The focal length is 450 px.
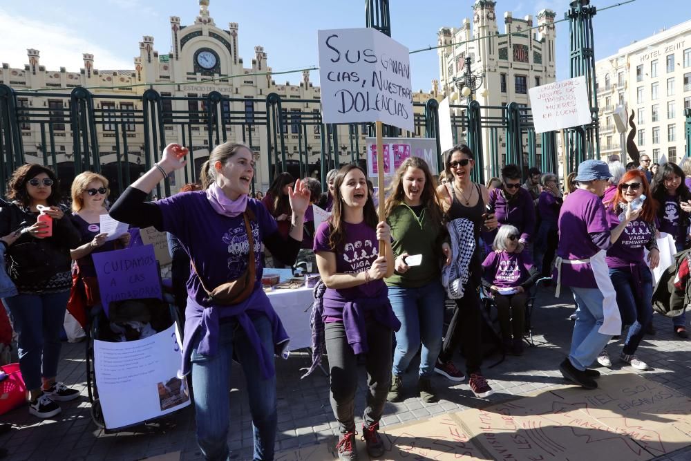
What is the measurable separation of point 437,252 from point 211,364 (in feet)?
6.15

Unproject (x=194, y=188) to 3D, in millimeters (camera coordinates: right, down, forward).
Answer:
(-1516, -423, 4488)

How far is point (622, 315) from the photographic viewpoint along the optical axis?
3998 mm

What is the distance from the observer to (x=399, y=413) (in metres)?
3.46

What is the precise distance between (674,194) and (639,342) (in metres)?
2.15

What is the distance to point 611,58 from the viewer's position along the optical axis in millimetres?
55250

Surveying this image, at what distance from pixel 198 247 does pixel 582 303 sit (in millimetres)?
3073

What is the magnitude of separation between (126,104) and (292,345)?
18.3 metres

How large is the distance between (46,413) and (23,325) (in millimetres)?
742

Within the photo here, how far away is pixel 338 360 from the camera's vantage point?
2732mm

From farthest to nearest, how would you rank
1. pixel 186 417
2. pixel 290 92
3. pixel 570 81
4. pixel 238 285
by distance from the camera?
pixel 290 92
pixel 570 81
pixel 186 417
pixel 238 285

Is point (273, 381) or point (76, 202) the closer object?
point (273, 381)

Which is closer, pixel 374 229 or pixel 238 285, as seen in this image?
pixel 238 285

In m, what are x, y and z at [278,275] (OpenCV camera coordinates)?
(-0.64, 0.43, 4.29)

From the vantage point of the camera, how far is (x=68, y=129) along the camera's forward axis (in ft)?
72.7

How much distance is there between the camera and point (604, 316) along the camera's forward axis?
3.50 meters

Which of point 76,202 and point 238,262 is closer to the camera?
point 238,262

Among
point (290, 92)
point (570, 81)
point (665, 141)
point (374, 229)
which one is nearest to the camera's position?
point (374, 229)

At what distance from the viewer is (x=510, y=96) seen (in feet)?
134

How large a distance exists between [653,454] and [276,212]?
3.70m

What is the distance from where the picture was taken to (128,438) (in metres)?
3.30

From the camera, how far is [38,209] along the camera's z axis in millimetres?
3438

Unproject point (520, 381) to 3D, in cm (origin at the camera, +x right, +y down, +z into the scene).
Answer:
(154, 133, 394)
